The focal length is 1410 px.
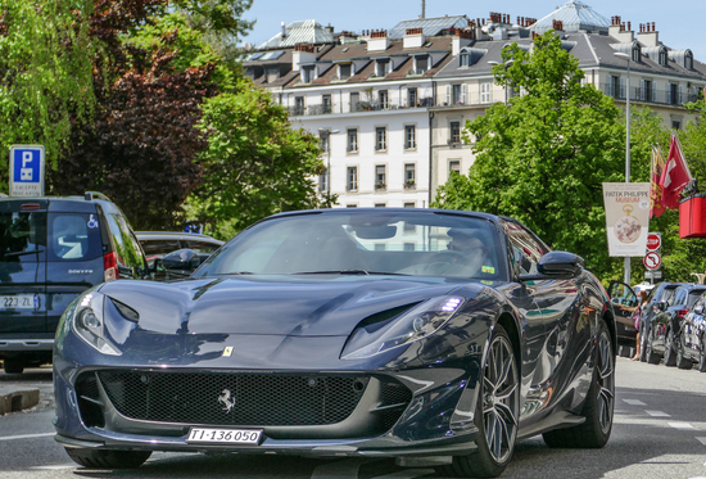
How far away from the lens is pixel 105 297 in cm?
679

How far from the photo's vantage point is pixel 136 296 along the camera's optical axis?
6.75m

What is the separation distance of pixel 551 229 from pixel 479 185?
3850mm

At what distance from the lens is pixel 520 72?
2648 inches

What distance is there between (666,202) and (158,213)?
1822 centimetres

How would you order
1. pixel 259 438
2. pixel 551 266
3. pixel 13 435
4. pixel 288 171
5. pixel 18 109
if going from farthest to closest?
pixel 288 171
pixel 18 109
pixel 13 435
pixel 551 266
pixel 259 438

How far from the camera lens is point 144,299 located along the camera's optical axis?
6710 mm

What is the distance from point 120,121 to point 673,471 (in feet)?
92.8

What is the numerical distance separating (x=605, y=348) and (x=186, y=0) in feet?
131

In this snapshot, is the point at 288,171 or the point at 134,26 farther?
the point at 288,171

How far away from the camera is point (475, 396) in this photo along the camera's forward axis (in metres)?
6.43

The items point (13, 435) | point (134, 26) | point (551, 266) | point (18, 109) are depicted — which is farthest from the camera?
point (134, 26)

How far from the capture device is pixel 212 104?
205ft

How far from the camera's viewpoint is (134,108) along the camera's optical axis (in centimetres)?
3471

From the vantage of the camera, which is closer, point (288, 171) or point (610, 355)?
point (610, 355)

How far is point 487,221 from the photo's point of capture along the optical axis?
7.84 m

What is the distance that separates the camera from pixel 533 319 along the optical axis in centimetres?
747

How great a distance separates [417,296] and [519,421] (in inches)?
42.5

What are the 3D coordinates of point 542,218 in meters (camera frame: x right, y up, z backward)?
(8.56, 0.93, -63.69)

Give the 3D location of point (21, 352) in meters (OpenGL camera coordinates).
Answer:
(-3.45, -1.17, -14.68)

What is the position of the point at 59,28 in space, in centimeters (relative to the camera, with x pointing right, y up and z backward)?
(-483, 346, -2329)

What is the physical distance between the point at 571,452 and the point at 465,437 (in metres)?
2.12

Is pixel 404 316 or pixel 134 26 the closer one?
pixel 404 316
